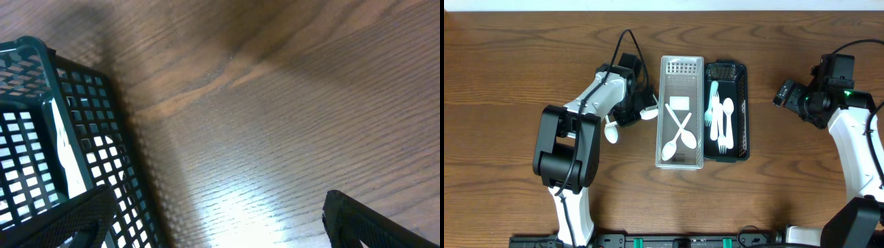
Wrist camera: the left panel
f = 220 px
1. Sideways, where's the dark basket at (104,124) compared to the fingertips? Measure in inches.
Should be 4.3 in to the left.
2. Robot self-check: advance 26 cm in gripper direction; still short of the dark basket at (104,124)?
no
